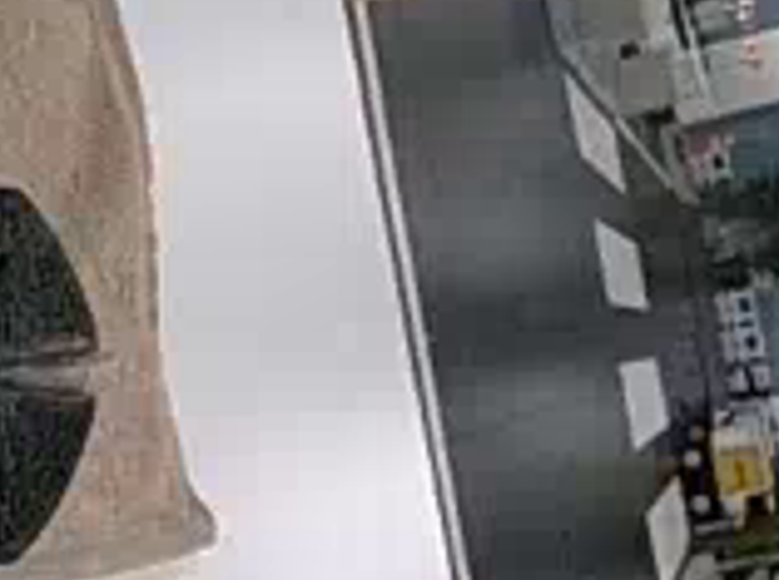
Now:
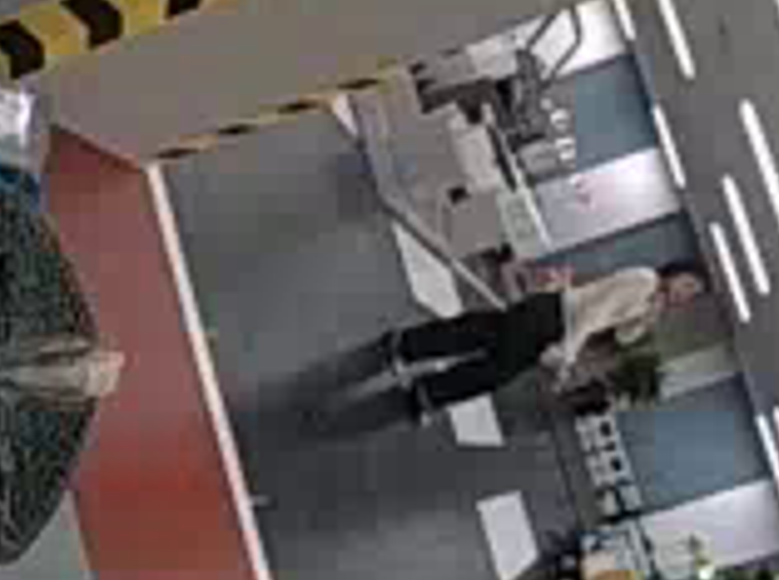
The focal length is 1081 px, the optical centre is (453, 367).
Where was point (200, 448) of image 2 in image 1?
hidden
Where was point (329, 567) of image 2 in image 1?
[485, 409]
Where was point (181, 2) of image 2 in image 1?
out of view
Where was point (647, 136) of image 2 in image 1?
out of view
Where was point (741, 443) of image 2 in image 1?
out of view
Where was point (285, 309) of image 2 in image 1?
[464, 154]
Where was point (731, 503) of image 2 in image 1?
out of view
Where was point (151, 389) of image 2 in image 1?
hidden
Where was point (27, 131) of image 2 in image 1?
out of view
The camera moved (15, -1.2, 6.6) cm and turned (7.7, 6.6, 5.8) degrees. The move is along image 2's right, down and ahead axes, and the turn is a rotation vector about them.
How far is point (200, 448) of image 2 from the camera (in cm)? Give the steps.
Same point in image 1: hidden, so can't triangulate
Estimated depth: about 293.1 cm
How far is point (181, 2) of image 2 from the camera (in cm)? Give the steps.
Same point in image 1: out of view, so can't triangulate
Estimated depth: about 225.1 cm
